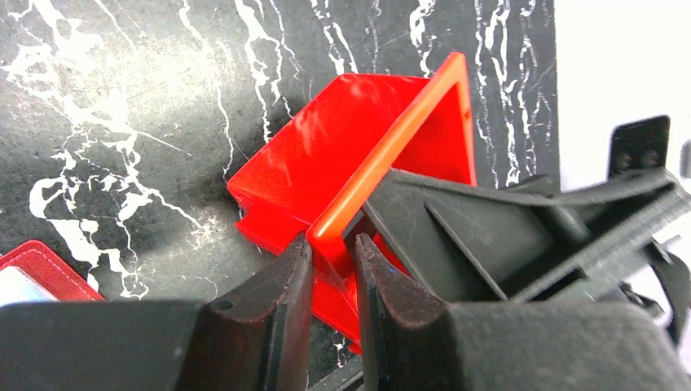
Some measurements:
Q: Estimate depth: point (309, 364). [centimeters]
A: About 29 centimeters.
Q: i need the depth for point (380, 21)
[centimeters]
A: About 28 centimeters.
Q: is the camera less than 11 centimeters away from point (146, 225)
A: No.
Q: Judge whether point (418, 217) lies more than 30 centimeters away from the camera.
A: No.
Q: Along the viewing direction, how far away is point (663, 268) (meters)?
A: About 0.14 meters.
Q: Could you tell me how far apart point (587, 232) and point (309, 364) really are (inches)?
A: About 9 inches.
